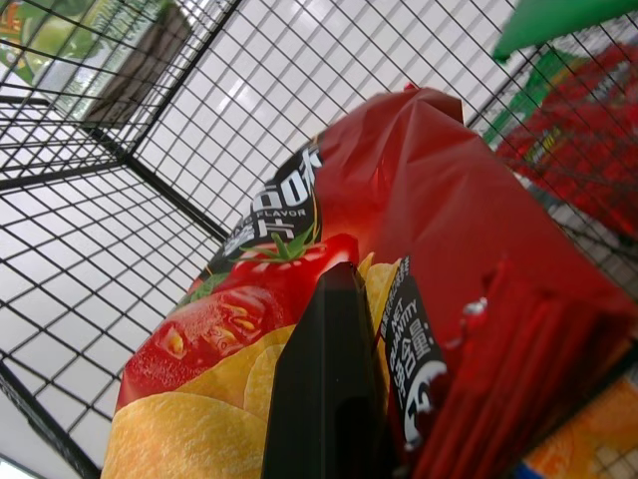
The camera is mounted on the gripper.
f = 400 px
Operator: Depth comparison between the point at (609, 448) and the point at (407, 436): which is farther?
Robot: the point at (609, 448)
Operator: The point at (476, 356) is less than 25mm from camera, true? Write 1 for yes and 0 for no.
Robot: 0
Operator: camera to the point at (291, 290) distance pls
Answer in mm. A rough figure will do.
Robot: 109mm
